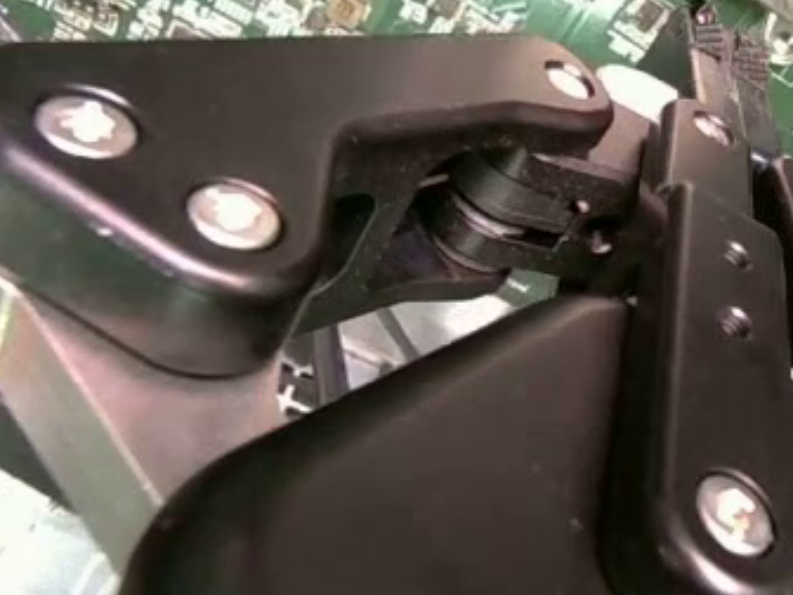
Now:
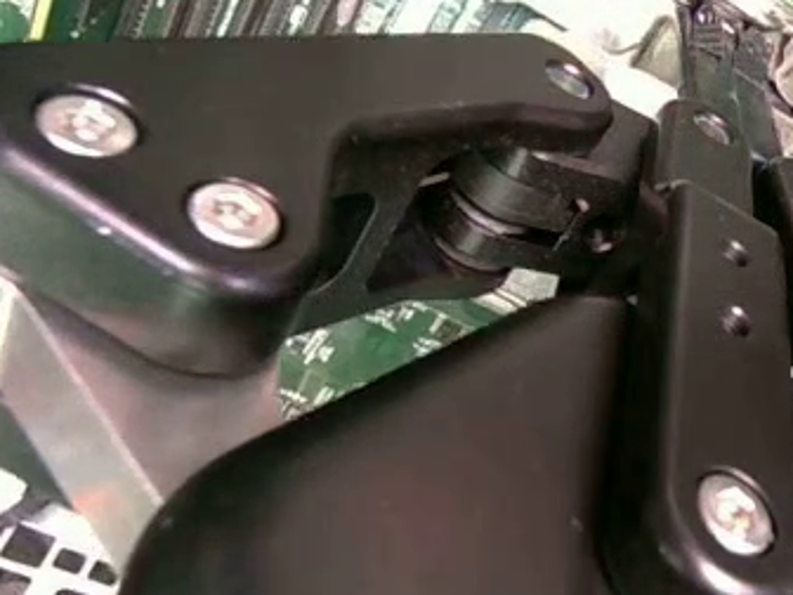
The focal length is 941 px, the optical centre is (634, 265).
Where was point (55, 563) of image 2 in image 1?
hidden
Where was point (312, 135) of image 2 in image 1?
on the gripper
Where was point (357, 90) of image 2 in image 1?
on the gripper
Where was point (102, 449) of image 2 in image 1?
on the gripper
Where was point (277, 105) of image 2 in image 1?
on the gripper
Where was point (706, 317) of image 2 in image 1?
on the gripper
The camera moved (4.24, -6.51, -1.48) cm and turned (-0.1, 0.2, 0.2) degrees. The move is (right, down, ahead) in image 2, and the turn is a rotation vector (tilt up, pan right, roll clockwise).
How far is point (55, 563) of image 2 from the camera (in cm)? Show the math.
Match in image 1: hidden, so can't triangulate
Depth by eye: about 26.3 cm
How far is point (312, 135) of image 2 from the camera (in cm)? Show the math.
Match in image 1: it moves with the camera, so can't triangulate
Depth by eye: about 8.6 cm
